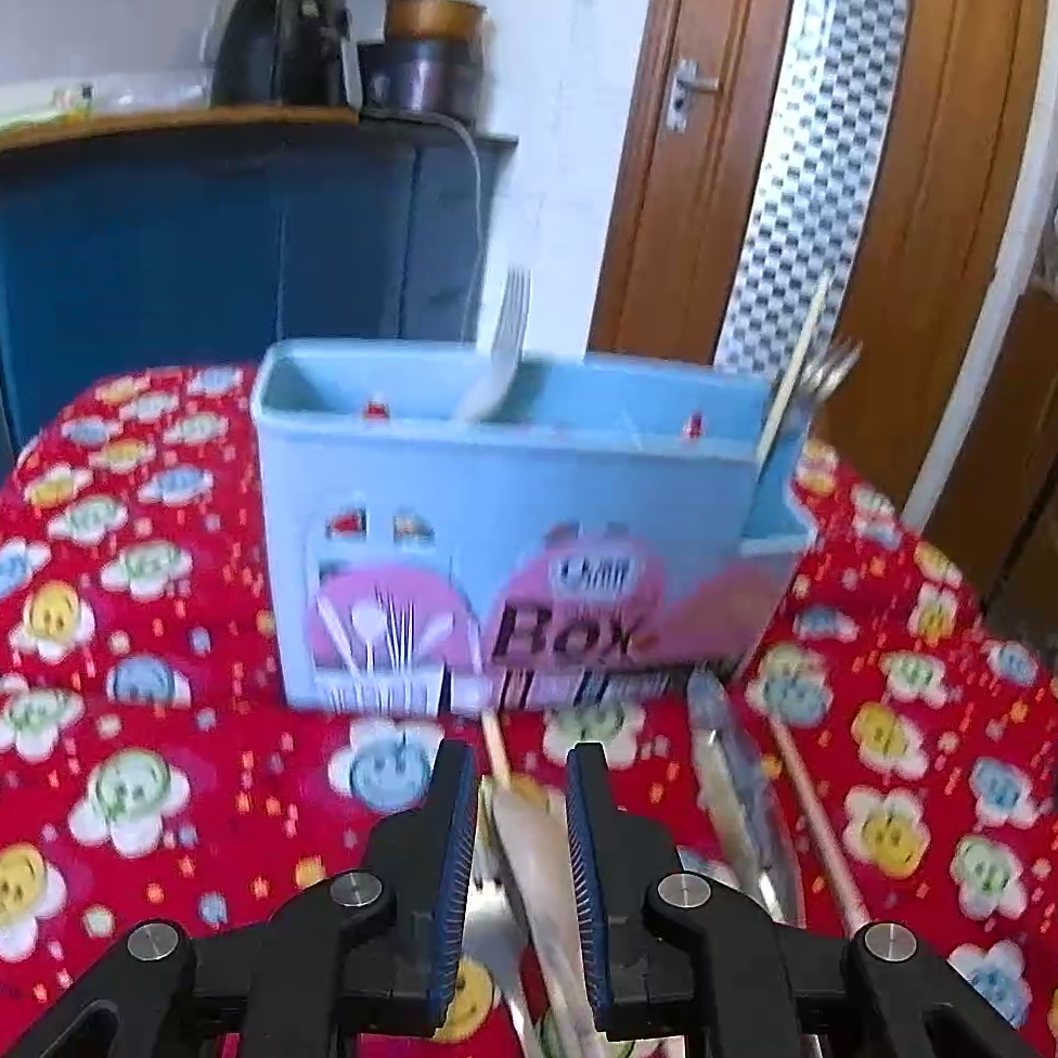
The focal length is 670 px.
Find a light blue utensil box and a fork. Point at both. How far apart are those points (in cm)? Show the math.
Light blue utensil box: pixel (556, 552), depth ≈ 19.6 cm
Fork: pixel (490, 914), depth ≈ 17.2 cm
Gap across the image ≈ 10.3 cm
Depth gap = 19.6 - 17.2 = 2.4 cm
Distance = √(gap across the image² + depth gap²) = √(10.3² + 2.4²) = 10.6 cm
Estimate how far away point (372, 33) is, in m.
1.213
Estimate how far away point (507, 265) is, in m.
1.502
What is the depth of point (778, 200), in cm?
121.4
